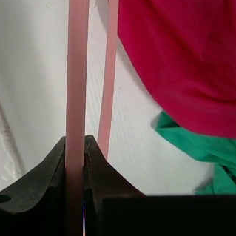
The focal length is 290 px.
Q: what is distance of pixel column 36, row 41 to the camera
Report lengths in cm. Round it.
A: Roughly 34 centimeters from the viewpoint.
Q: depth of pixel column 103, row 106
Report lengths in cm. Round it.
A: It's roughly 36 centimeters from the lens.
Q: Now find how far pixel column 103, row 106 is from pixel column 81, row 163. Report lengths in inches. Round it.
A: ~10 inches
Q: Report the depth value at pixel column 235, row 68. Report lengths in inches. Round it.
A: Roughly 13 inches from the viewpoint.
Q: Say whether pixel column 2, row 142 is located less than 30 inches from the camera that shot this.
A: Yes
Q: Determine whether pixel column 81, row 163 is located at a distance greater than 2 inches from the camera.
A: Yes
